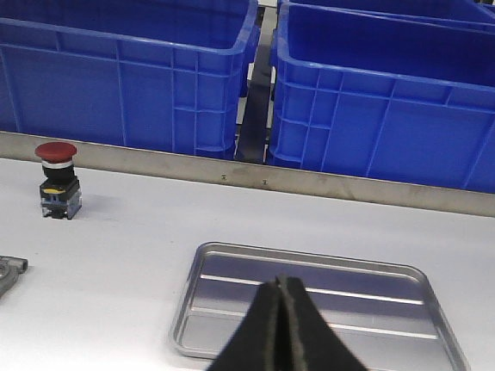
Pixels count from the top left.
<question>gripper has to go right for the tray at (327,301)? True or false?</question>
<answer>true</answer>
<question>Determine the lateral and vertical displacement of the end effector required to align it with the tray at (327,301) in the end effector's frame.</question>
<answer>4.6 centimeters right, 15.9 centimeters down</answer>
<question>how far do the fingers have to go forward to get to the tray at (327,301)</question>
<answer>around 23.8 centimeters</answer>
